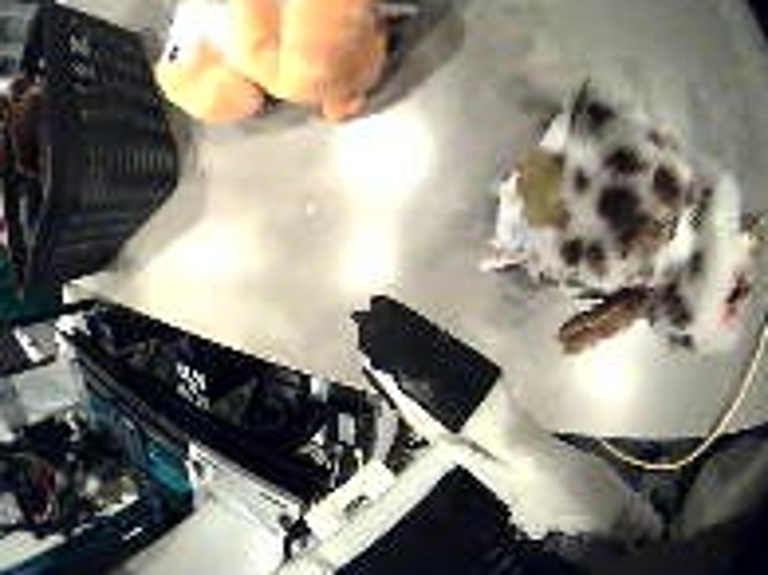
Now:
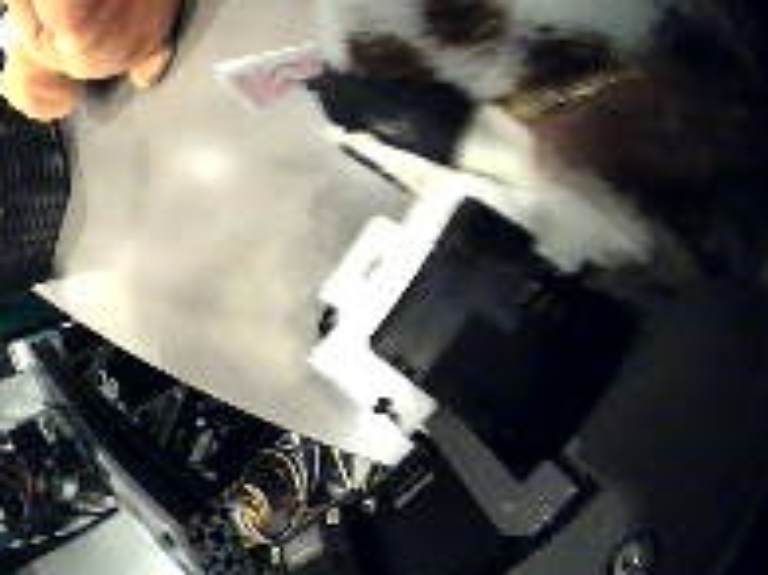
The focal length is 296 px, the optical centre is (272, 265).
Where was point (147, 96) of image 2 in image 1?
[321, 127]
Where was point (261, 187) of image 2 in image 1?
[445, 225]
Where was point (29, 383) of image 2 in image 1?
[64, 375]
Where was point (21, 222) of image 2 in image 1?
[121, 213]
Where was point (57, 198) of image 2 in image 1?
[162, 194]
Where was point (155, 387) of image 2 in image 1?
[230, 383]
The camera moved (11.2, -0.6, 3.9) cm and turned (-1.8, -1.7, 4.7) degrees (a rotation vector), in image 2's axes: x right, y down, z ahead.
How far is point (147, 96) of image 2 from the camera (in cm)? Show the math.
In image 1: (321, 127)
Lens distortion: too large to triangulate
Depth ≈ 15.7 cm
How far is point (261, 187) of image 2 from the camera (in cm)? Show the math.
In image 1: (445, 225)
Lens distortion: too large to triangulate
Depth ≈ 12.1 cm
